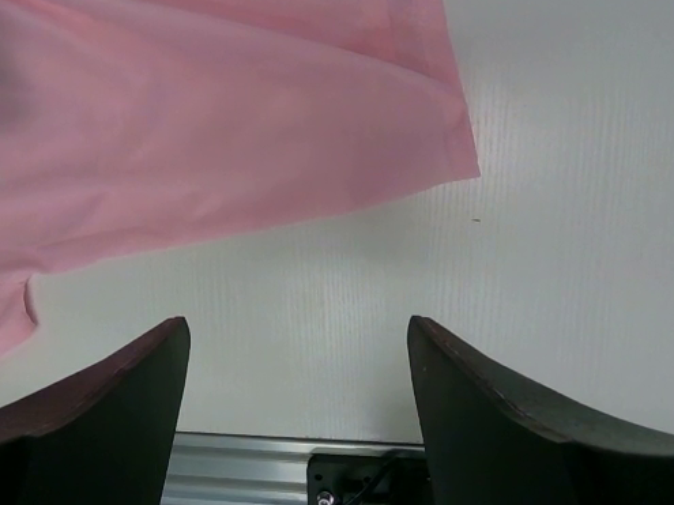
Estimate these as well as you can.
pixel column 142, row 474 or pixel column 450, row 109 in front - Pixel column 142, row 474.
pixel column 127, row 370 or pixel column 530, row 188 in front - Pixel column 127, row 370.
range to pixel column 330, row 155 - 37.2 cm.
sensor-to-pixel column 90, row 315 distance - 41.9 cm.
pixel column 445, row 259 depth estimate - 39.0 cm.
